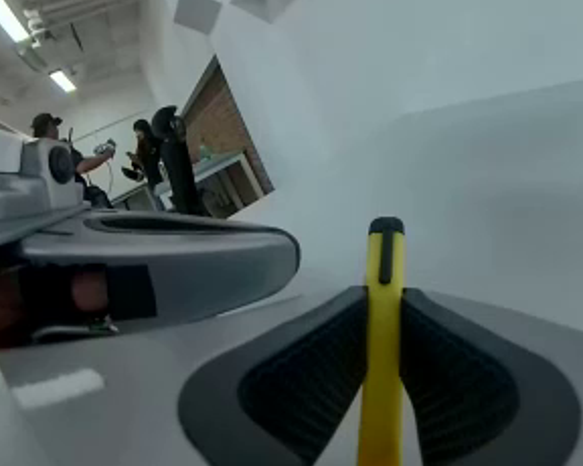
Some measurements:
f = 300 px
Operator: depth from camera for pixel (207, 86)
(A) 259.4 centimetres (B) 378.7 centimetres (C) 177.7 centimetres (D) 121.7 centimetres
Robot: A
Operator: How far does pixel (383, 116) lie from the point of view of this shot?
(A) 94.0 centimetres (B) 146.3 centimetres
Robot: A
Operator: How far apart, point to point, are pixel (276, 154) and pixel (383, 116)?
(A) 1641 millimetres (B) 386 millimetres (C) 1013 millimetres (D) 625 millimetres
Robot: D
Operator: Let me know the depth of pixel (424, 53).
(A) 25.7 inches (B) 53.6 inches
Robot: A
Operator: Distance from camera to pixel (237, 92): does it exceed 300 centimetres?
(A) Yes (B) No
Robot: B
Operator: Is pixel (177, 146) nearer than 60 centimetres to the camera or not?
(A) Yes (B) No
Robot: B
